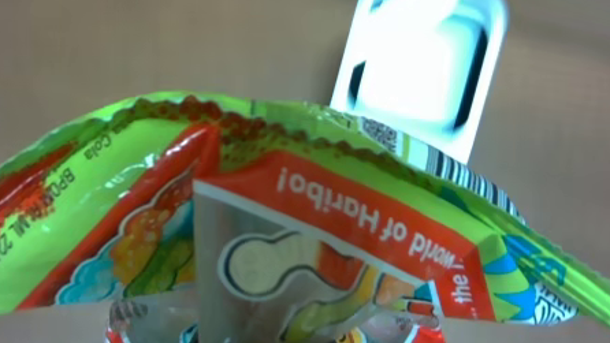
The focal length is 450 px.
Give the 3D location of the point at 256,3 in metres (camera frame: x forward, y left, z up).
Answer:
(0.359, 0.041, 0.140)

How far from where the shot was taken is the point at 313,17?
35.9 cm

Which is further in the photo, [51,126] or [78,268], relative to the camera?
[51,126]

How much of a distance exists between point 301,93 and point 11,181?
279mm

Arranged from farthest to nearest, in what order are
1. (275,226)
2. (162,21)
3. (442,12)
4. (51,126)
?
(162,21) > (51,126) > (442,12) > (275,226)

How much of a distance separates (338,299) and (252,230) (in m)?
0.018

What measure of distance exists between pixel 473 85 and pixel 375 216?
0.713 ft

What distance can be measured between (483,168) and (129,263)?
0.302 m

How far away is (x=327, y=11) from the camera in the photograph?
1.184 ft

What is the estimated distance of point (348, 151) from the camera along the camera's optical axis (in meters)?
0.077

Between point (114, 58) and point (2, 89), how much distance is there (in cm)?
9.2

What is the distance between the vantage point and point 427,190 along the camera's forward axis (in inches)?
3.17

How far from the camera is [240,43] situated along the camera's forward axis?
34.9cm

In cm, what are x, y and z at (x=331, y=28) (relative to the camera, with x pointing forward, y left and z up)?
(35.7, -2.1, 11.7)

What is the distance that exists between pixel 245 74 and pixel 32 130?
17.0 cm

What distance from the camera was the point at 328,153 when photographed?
7.7 cm

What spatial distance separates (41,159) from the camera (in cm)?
7.5

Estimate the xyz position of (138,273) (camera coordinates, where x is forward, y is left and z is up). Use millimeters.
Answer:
(87, 33, -20)

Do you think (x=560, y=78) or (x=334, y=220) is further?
(x=560, y=78)

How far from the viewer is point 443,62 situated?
10.54 inches

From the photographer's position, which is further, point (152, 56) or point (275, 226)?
point (152, 56)

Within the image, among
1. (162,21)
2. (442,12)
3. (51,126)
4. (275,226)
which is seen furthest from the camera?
(162,21)

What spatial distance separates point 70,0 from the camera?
0.349 m
